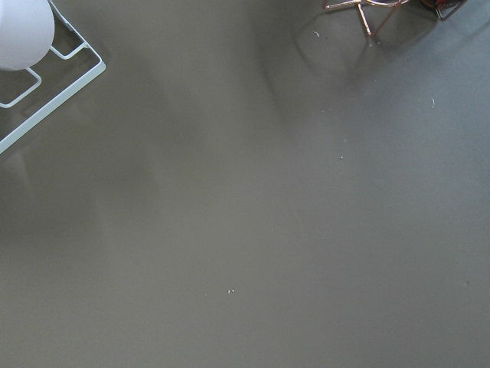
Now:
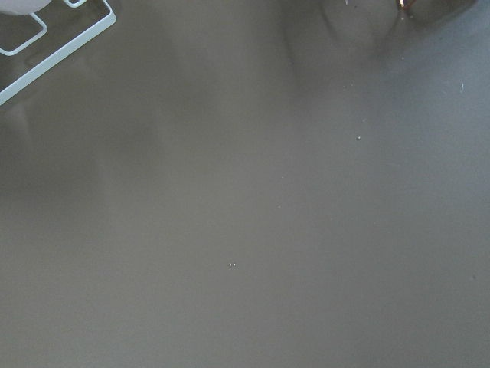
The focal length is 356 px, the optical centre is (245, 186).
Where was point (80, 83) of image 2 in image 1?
[75, 128]
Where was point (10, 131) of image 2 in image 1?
[9, 178]
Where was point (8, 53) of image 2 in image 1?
[5, 105]
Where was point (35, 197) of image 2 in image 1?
[36, 239]
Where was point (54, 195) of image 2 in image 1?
[54, 236]
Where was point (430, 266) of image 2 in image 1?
[424, 275]
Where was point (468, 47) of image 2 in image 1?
[435, 66]
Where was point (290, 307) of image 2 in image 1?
[292, 327]
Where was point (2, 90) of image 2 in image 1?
[1, 140]
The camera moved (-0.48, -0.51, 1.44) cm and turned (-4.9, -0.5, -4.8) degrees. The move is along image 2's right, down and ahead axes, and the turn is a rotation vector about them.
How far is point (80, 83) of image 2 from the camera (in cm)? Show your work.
Same point in image 1: (75, 128)
Lens distortion: small
With the camera's turn undone = (75, 128) rotated by (4.9, 0.5, 4.8) degrees = (82, 82)
Shift in x = 82 - 80 = 2 px, too small to triangulate
Depth by eye ~ 32.8 cm
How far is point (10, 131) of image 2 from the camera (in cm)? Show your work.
Same point in image 1: (9, 178)
Lens distortion: small
With the camera's turn undone = (9, 178) rotated by (4.9, 0.5, 4.8) degrees = (14, 128)
Shift in x = 14 - 10 = 4 px, too small to triangulate
Depth by eye ~ 32.1 cm
